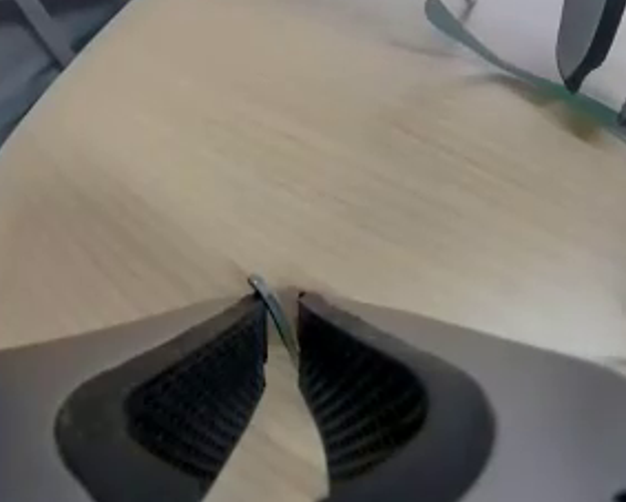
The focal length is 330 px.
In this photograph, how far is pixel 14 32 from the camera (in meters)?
0.12

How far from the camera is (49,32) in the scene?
132 millimetres

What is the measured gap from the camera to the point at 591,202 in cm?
12.4

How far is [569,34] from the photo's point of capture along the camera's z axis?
0.09 m

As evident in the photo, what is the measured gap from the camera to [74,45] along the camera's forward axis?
15.8 centimetres

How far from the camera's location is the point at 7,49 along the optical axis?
125 millimetres

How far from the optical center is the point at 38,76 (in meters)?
0.15

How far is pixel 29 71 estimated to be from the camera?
0.14 meters
